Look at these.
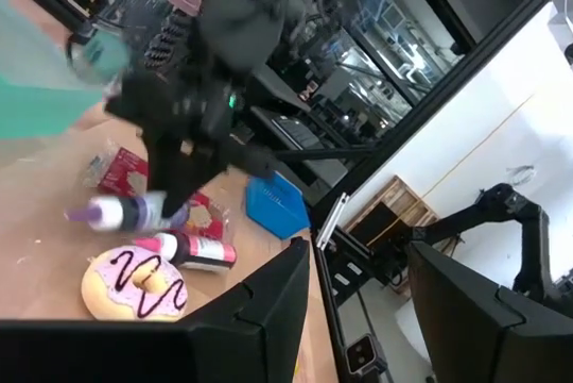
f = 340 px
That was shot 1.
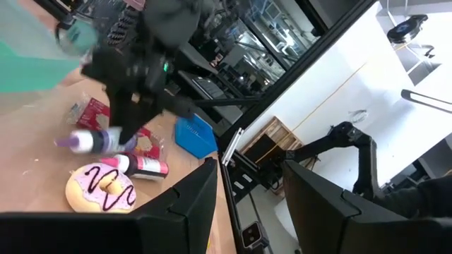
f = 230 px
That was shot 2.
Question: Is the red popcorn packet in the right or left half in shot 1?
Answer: left

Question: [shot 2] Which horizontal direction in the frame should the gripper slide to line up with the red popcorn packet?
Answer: left

